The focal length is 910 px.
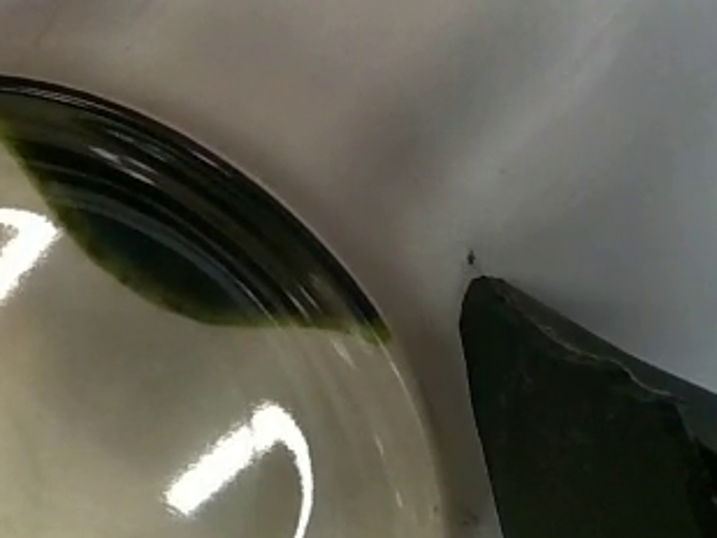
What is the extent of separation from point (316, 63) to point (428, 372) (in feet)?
0.18

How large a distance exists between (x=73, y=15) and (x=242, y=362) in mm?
66

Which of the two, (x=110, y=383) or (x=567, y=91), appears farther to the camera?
(x=110, y=383)

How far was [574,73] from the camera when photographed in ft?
0.44

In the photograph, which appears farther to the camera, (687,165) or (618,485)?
(687,165)

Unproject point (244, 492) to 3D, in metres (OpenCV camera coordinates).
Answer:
(-0.022, 0.042, 0.174)

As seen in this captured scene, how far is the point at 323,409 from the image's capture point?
160 millimetres

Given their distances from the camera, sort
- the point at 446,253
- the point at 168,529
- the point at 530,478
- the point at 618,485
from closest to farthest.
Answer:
the point at 618,485 < the point at 530,478 < the point at 446,253 < the point at 168,529

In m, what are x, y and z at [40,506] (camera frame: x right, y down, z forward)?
(-0.066, 0.050, 0.186)

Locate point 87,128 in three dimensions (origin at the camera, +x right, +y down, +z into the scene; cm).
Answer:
(-4.1, -2.1, 13.4)

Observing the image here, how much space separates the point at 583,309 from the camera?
15.0 centimetres

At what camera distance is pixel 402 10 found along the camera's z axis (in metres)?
0.13

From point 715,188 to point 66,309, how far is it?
0.11m

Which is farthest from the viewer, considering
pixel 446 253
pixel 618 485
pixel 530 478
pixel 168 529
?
pixel 168 529

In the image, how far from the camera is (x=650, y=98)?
135 mm

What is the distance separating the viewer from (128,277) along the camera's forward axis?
157 millimetres

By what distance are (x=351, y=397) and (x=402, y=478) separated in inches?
0.65

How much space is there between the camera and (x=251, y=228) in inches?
5.42

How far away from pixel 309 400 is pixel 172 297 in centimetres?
3.0

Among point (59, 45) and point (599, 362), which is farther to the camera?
point (59, 45)

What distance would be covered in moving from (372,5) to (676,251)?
2.31 inches

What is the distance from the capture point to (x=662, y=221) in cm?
14.2

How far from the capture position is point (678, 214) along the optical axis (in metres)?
0.14
